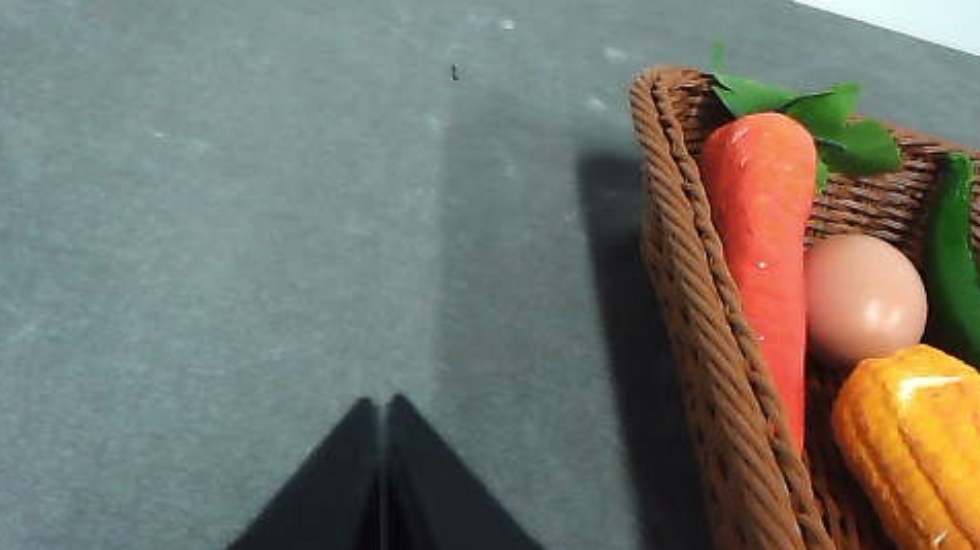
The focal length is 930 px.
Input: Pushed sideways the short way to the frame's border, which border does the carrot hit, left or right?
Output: right
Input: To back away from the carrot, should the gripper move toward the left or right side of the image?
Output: left
